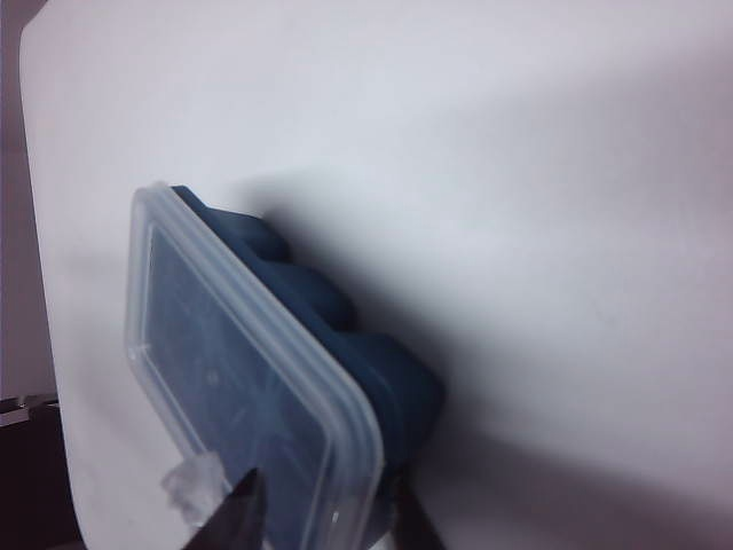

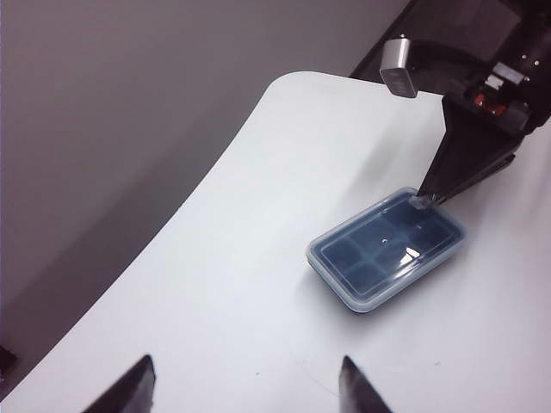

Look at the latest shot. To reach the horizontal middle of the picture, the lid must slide left.
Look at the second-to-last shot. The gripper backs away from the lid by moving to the right.
